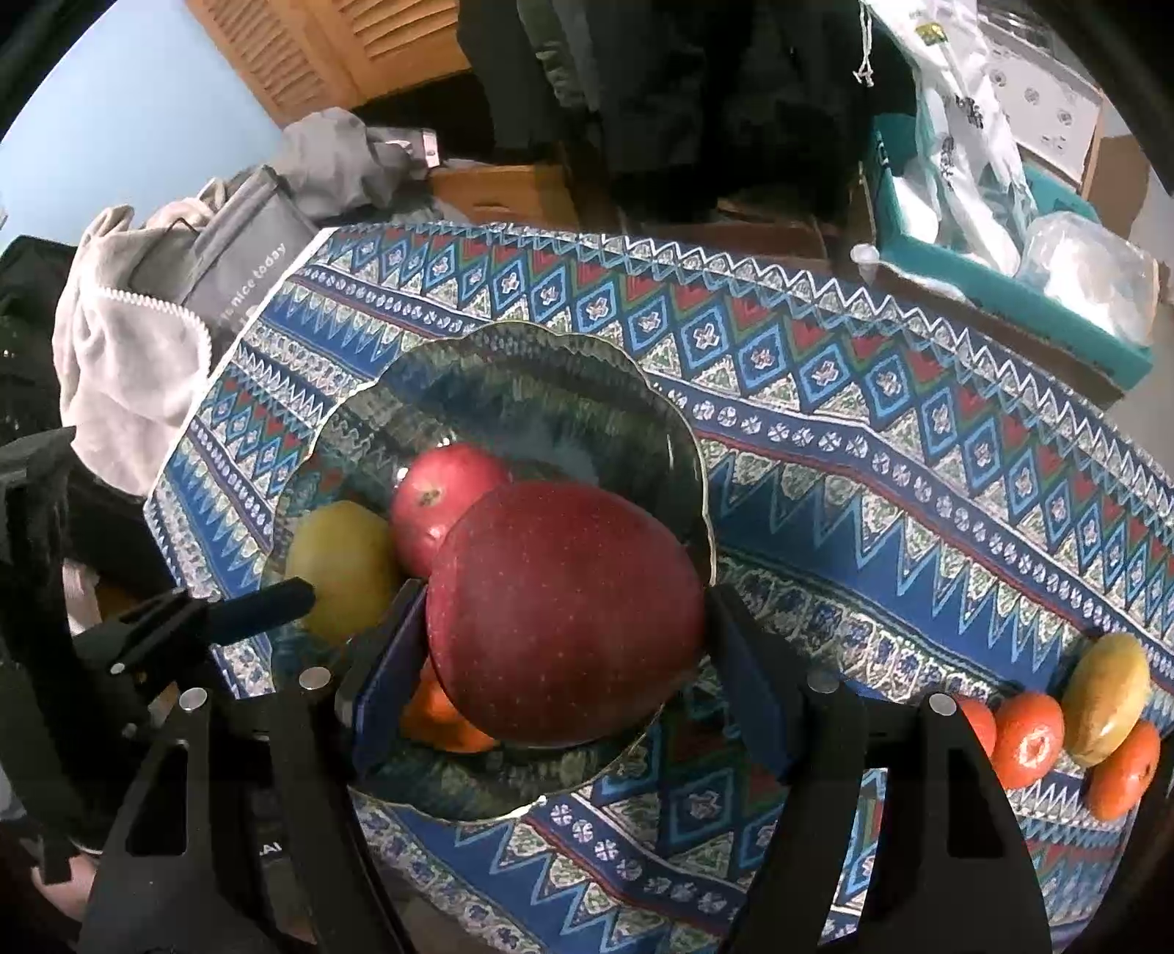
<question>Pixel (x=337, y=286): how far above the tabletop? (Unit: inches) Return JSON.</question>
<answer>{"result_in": 0.9}</answer>
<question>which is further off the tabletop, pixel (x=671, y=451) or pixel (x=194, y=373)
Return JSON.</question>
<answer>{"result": "pixel (x=194, y=373)"}</answer>
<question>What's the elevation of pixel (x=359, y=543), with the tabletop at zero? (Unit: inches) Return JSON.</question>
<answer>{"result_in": 1.3}</answer>
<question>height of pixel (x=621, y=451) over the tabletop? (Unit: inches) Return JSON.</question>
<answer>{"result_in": 0.6}</answer>
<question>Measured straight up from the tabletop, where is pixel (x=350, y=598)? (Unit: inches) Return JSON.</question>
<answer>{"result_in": 1.3}</answer>
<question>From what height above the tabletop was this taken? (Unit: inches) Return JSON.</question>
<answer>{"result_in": 7.5}</answer>
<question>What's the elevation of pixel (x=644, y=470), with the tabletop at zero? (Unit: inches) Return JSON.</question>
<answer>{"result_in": 0.8}</answer>
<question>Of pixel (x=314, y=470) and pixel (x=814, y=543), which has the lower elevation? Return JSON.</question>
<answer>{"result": "pixel (x=814, y=543)"}</answer>
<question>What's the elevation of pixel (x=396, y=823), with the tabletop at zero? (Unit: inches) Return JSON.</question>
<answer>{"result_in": 0.0}</answer>
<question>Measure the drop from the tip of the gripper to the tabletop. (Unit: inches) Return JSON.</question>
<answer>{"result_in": 2.5}</answer>
